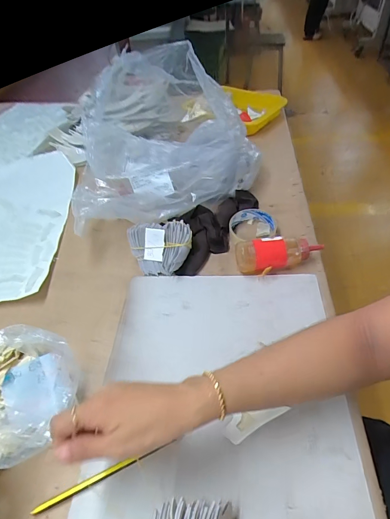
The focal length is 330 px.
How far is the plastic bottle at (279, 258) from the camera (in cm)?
53.1
